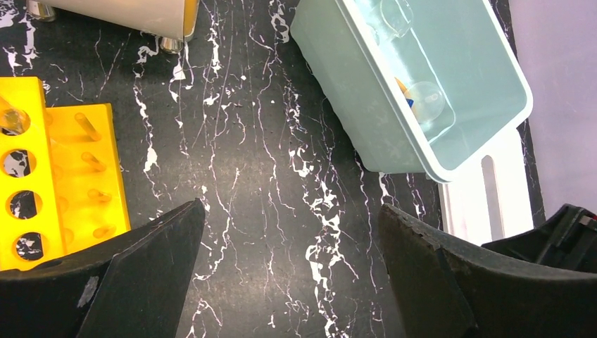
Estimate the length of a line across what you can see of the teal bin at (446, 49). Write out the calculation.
True span: about 23.1 cm
Edges: (336, 113), (497, 23)
Apparent span = sqrt((497 - 336)^2 + (113 - 23)^2) = 184 px
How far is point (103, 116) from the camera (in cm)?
31.9
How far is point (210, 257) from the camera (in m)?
0.36
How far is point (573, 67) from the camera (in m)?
0.58
